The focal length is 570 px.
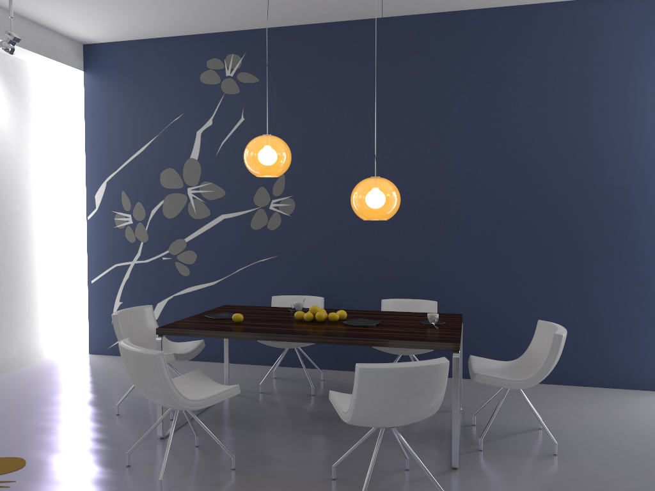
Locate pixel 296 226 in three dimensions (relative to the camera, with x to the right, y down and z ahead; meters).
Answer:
(-0.32, -0.20, 5.82)

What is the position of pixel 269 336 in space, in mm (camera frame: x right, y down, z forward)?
(-379, 597, 3712)

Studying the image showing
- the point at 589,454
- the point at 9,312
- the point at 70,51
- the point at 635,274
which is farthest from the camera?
the point at 70,51

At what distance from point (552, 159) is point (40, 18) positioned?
16.7ft

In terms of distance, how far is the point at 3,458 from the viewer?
3.63 metres

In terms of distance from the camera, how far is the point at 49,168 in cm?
628

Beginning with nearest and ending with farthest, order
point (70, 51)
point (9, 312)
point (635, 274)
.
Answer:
1. point (635, 274)
2. point (9, 312)
3. point (70, 51)

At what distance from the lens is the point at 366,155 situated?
18.4ft

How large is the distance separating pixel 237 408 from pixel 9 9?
3.98 metres

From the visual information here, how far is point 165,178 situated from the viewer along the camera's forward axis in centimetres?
616

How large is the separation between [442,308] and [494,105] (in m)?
1.98

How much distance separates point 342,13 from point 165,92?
2102mm

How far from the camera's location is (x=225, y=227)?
237 inches

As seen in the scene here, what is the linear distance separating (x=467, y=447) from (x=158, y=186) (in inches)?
164

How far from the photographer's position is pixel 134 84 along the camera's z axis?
6.21 meters

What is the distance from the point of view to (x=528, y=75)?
521 centimetres

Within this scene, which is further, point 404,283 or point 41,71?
point 41,71

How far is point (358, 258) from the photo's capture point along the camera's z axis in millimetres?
5674

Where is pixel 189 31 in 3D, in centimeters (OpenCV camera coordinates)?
(-143, -223, 590)

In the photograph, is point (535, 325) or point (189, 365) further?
point (189, 365)

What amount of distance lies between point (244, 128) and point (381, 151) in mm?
1467

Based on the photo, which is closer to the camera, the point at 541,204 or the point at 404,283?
the point at 541,204

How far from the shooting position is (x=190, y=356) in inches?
179
